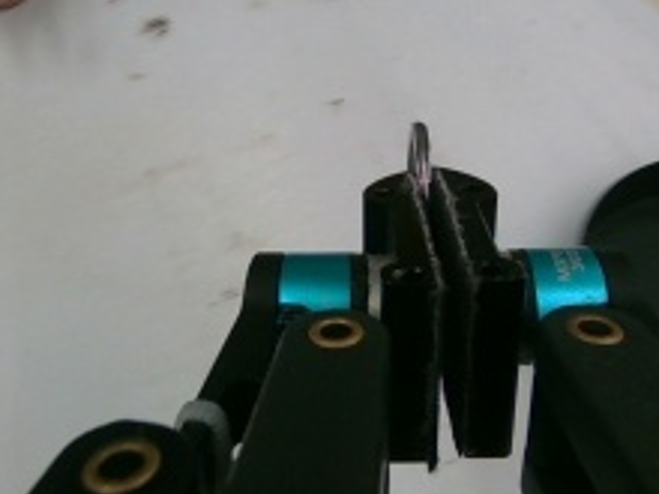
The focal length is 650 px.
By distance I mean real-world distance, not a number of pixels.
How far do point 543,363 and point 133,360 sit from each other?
0.26 meters

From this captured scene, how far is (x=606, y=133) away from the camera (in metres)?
0.36

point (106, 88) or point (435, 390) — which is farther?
point (106, 88)

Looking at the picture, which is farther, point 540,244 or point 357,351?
point 540,244

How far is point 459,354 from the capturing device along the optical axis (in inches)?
3.36

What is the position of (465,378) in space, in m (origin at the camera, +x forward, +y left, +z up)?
(0.084, -0.018, -0.017)

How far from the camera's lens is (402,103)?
0.39m

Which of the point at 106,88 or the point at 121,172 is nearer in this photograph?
the point at 121,172

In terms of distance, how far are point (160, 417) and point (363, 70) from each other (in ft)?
0.81

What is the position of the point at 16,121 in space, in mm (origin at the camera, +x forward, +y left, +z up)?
(409, 195, 79)

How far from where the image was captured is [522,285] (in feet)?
0.26

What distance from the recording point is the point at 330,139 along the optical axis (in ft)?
1.24

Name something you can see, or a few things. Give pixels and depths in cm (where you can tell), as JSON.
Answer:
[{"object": "short black cylinder", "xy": [471, 196], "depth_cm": 10.5}, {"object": "small metal ring", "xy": [417, 160]}]

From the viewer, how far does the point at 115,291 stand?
329 millimetres

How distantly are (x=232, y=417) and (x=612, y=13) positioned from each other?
0.45m

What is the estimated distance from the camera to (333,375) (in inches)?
2.58

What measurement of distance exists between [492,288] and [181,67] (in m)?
0.39

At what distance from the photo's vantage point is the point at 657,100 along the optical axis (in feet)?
1.24
